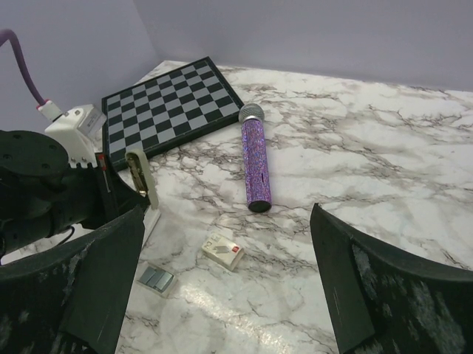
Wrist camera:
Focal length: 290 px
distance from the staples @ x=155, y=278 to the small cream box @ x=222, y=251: 10 cm.
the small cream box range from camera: 40 cm.
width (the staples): 3 cm.
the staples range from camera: 40 cm.
